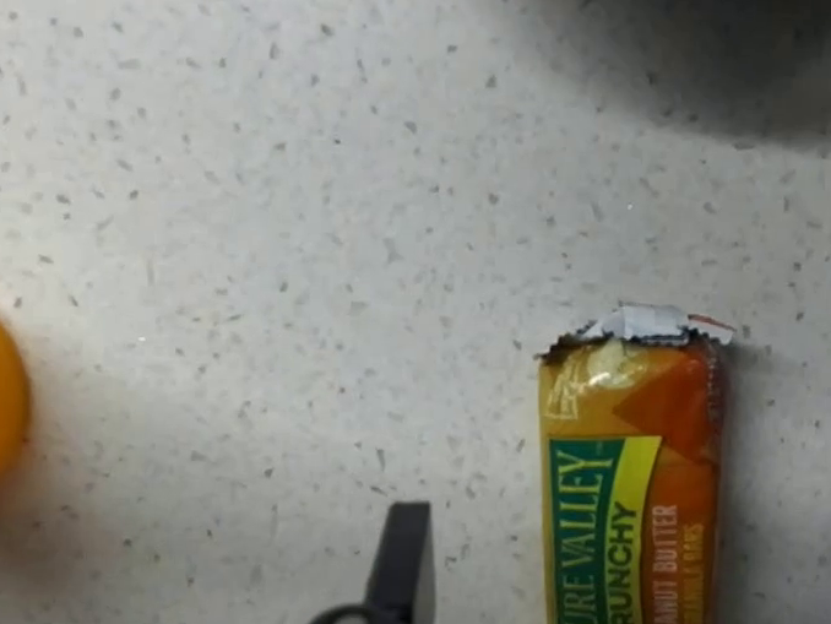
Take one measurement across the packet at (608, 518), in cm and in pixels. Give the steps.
Physical span ≈ 3.9 cm
Endpoints: (542, 515), (717, 523)
Span in pixels = √((717 − 542)² + (523 − 515)²) = 175 px
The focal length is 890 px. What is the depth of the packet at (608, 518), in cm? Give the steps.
Distance = focal length × physical span ÷ span in pixels = 890 × 3.9 ÷ 175 = 19.8 cm
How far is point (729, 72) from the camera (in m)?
0.20
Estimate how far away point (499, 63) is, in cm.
20.1
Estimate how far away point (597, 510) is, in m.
0.20
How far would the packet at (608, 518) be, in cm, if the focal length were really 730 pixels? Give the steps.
Distance = focal length × physical span ÷ span in pixels = 730 × 3.9 ÷ 175 = 16.3 cm
